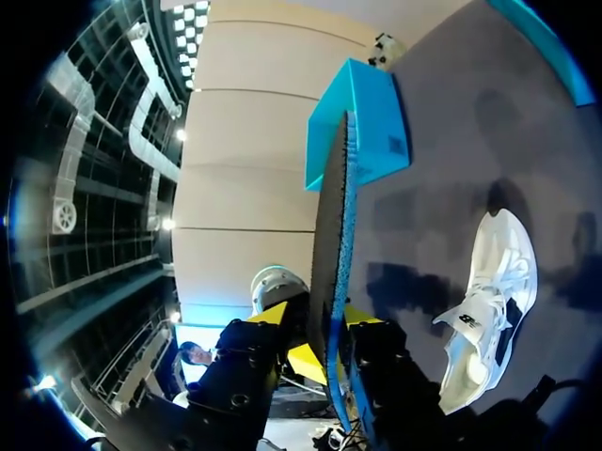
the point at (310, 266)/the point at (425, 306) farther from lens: The point at (310, 266)
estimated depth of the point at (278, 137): 1.8 m
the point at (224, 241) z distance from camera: 1.7 m
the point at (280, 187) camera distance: 1.9 m
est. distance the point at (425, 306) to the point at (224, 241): 1.8 m
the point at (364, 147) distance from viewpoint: 0.4 m
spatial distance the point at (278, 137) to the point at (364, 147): 1.7 m
